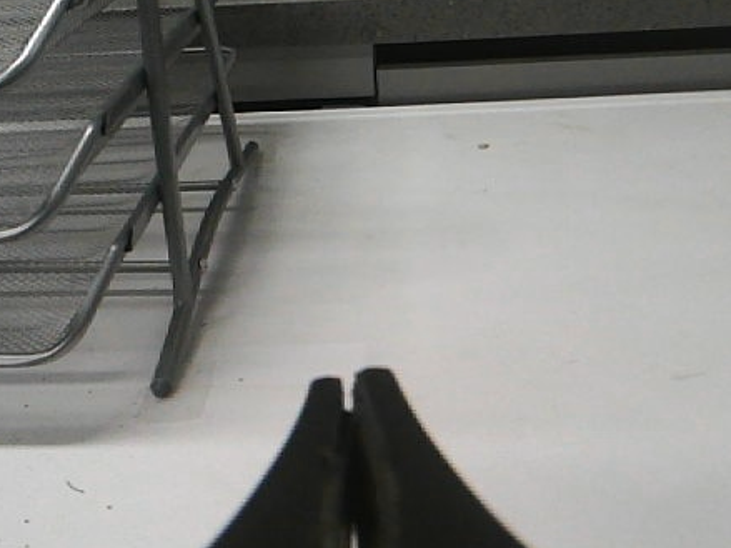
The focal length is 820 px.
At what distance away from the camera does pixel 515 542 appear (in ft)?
0.240

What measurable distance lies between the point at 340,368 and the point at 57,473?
0.133 metres

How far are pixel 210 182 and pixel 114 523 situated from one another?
258 millimetres

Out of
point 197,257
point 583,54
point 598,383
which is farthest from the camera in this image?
point 583,54

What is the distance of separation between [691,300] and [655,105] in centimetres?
26.5

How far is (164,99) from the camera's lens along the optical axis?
1.301ft

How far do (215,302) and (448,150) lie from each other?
23.1cm

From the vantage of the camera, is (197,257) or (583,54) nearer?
(197,257)

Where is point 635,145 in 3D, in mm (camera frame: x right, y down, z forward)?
(192, -92, 587)

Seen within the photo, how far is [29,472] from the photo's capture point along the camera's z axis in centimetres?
35.6

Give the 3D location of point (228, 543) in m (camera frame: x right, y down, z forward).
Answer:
(-0.012, 0.024, 0.075)

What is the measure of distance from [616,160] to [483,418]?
274mm

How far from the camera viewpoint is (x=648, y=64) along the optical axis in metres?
0.652

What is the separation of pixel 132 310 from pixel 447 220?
0.649 ft

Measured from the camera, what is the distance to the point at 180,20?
45.8 centimetres

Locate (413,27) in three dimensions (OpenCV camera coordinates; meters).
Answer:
(0.038, -0.193, 0.632)

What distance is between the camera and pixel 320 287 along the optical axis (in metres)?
0.461

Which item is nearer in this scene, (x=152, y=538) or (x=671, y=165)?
(x=152, y=538)

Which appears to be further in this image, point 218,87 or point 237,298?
point 218,87

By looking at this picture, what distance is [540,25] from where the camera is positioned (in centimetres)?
62.9

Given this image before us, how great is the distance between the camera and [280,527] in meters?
0.077

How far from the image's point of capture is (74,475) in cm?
35.3

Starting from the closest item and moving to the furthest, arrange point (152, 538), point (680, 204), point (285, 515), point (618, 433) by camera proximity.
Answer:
point (285, 515), point (152, 538), point (618, 433), point (680, 204)
